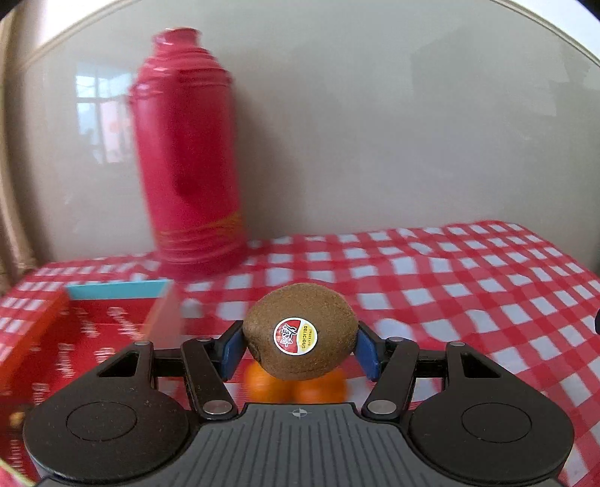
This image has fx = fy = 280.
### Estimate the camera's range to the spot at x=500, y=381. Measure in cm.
6.1

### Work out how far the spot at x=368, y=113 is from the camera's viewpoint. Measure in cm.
41.9

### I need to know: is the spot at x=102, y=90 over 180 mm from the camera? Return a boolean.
True

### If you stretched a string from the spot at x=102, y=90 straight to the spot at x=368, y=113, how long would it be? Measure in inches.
19.9

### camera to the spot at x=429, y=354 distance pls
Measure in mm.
92

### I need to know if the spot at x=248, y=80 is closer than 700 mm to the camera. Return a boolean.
True

